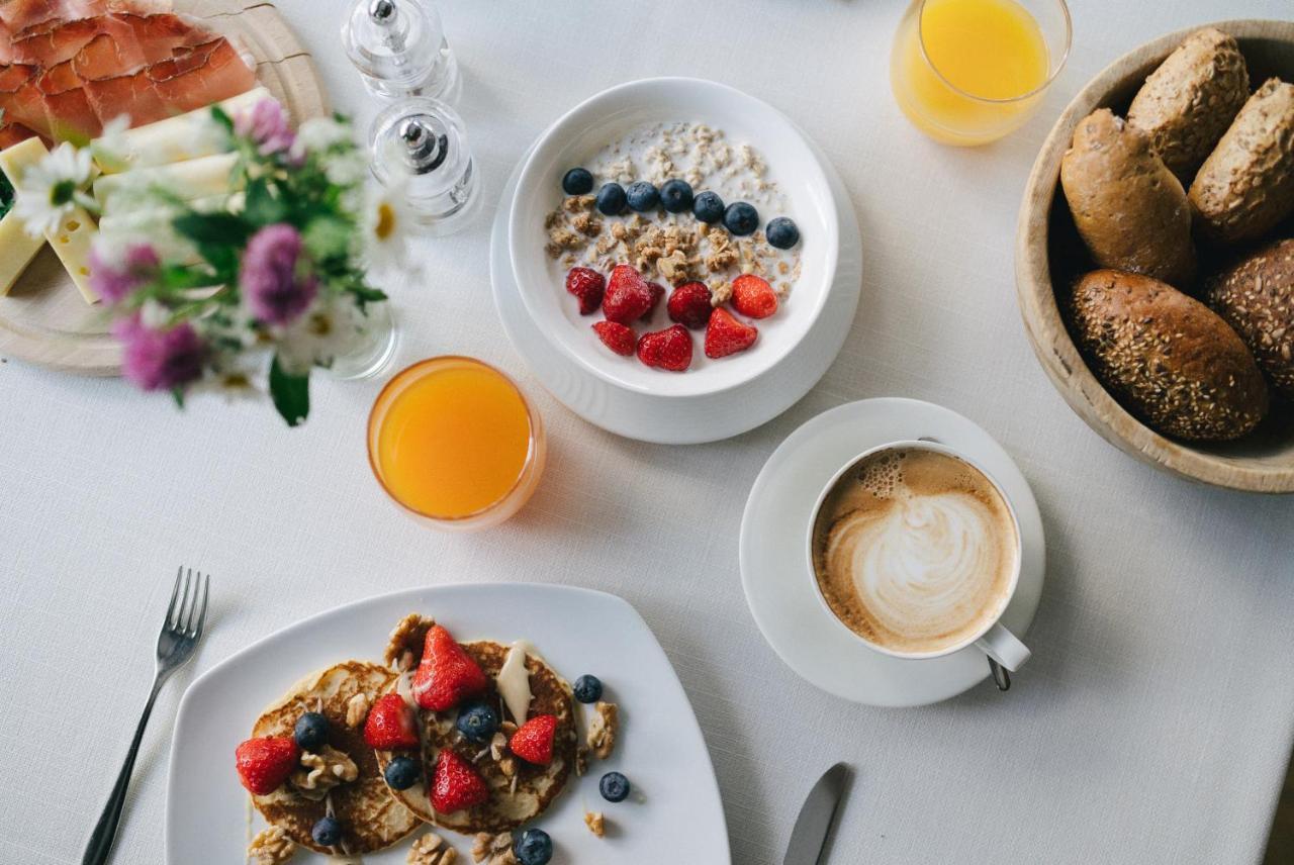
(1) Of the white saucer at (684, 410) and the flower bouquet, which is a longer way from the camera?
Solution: the white saucer
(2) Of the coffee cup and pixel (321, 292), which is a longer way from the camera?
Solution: the coffee cup
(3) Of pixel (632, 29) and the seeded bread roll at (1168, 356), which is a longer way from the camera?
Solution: pixel (632, 29)
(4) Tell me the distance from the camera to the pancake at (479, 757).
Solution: ~24.0 inches
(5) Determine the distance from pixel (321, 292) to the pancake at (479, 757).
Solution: ~10.5 inches
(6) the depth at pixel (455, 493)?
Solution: ~24.3 inches
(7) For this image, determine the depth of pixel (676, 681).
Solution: ~23.9 inches
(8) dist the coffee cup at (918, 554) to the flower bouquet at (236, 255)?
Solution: ~12.9 inches
